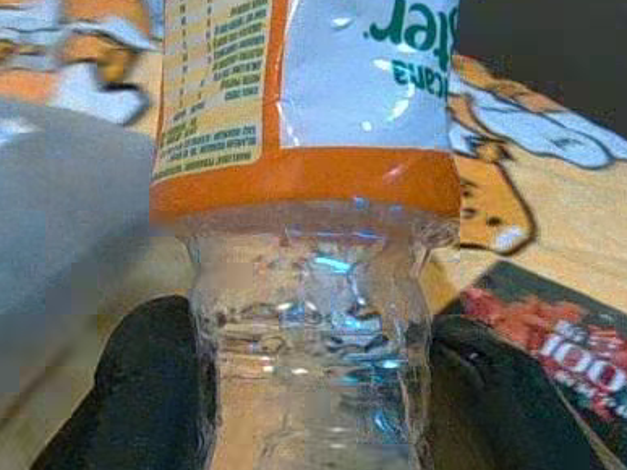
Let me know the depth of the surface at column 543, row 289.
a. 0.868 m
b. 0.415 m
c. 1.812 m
b

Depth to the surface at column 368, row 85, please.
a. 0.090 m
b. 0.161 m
a

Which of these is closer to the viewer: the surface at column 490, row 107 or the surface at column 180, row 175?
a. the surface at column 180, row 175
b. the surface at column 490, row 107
a

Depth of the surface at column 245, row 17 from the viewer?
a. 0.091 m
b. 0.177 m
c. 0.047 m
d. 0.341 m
a

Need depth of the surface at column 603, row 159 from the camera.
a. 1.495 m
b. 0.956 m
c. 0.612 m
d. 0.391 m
c

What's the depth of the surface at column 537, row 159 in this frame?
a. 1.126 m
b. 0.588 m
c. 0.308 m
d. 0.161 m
b

